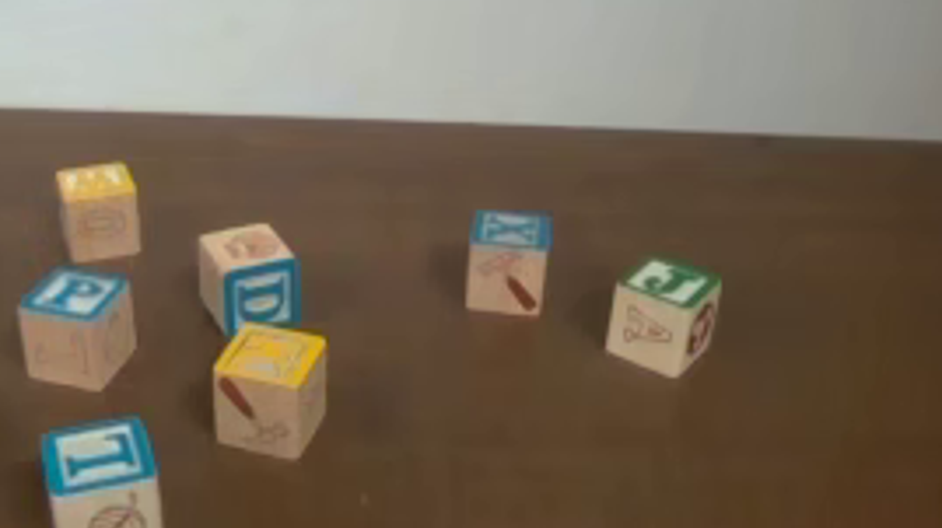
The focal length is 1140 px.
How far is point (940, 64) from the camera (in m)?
0.603
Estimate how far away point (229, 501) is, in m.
0.361
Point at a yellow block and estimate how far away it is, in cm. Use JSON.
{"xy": [274, 354], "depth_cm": 37.6}
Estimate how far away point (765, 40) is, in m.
0.601
